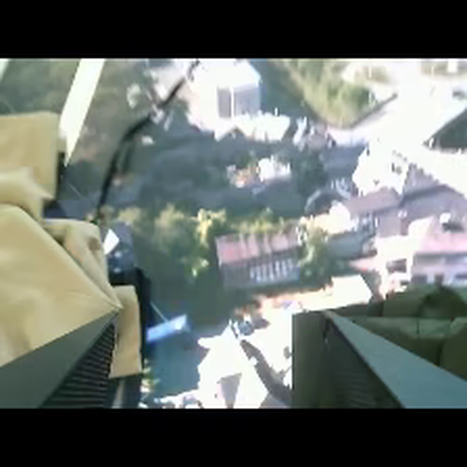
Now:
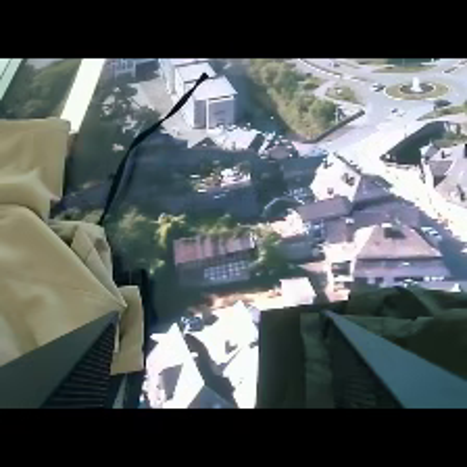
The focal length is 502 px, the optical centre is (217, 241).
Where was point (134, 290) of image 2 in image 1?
[130, 291]
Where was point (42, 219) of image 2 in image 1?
[35, 219]
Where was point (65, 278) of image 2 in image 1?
[58, 279]
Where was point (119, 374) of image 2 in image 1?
[118, 377]
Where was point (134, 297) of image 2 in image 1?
[130, 297]
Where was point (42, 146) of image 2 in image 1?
[35, 144]
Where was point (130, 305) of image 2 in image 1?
[126, 306]
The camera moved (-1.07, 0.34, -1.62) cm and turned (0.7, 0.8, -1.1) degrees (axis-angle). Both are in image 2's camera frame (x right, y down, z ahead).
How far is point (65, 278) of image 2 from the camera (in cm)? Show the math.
Same point in image 1: (58, 279)
Lens distortion: small
Without the rotation = (58, 279) rotated by (-0.7, -0.8, 1.1) degrees = (49, 282)
Shift in x = 49 - 65 = -16 px
Pixels from centre = 49 - 217 = -168 px
Depth = (focal length * move right - pixels from centre * move ahead) / shift = (502 * (-1.07) - (-168) * (-1.62)) / (-16) = (-537.14 - 272.16) / (-16) = -809.3 / (-16) = 50.6 cm
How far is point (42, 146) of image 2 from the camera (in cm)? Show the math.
Same point in image 1: (35, 144)
Lens distortion: small
Without the rotation = (35, 144) rotated by (-0.7, -0.8, 1.1) degrees = (29, 146)
Shift in x = 29 - 42 = -13 px
Pixels from centre = 29 - 217 = -188 px
Depth = (focal length * move right - pixels from centre * move ahead) / shift = (502 * (-1.07) - (-188) * (-1.62)) / (-13) = (-537.14 - 304.56) / (-13) = -841.7 / (-13) = 64.7 cm
